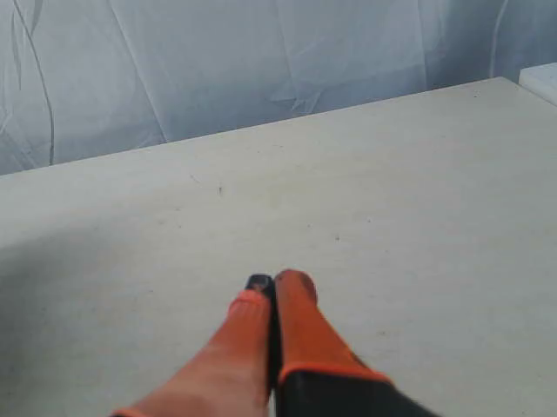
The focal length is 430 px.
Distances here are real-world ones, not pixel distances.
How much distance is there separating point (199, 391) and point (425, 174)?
47.3 centimetres

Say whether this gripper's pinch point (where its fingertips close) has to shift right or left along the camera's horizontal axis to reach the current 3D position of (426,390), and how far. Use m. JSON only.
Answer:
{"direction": "right", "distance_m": 0.101}

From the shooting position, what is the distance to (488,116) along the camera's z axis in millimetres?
581

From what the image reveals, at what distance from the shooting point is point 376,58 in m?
0.729

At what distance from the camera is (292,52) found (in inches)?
28.46

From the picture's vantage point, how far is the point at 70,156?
2.742ft

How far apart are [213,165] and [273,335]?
53.7 centimetres

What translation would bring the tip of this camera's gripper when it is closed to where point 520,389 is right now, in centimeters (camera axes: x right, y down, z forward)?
(15.8, 9.7, 15.9)

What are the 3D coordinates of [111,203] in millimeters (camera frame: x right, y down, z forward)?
(-224, 18, 585)

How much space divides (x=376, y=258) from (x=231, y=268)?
14.1 cm

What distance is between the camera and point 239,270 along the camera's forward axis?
0.423 metres

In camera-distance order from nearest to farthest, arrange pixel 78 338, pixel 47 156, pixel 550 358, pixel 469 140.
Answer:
pixel 550 358 < pixel 78 338 < pixel 469 140 < pixel 47 156

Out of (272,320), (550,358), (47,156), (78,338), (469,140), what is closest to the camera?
(272,320)

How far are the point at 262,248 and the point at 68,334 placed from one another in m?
0.196

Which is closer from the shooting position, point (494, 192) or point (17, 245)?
point (494, 192)

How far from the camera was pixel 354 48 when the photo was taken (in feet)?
2.362

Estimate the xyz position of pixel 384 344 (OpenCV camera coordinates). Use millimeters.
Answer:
(81, 116, 325)

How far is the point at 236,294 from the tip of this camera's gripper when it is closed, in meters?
0.288

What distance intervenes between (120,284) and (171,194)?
0.534ft

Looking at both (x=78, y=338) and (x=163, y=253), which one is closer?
(x=78, y=338)

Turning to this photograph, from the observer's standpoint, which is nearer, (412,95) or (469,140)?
(469,140)

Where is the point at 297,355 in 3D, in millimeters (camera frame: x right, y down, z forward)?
(4, 29, 76)

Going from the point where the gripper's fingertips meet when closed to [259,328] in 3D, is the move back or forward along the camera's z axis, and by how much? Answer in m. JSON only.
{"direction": "back", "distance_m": 0.034}

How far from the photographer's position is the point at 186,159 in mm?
654

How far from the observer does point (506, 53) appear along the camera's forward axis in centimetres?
72.5

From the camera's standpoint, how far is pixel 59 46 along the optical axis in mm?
721
